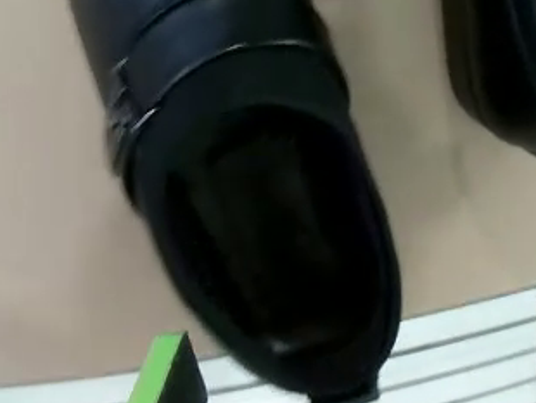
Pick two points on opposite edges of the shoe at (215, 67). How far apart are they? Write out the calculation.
Real span ≈ 7.2 cm
Endpoints: (104, 102), (326, 34)
Span in the image = √((326 − 104)² + (102 − 34)²) = 232 px
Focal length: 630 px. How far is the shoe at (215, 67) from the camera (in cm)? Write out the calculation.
Distance = focal length × real span / span in the image = 630 × 7.2 / 232 = 19.6 cm
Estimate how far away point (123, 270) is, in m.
0.259
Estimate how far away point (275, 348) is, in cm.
19.4
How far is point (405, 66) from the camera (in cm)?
27.0
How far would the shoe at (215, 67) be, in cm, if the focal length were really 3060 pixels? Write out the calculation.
Distance = focal length × real span / span in the image = 3060 × 7.2 / 232 = 95.0 cm
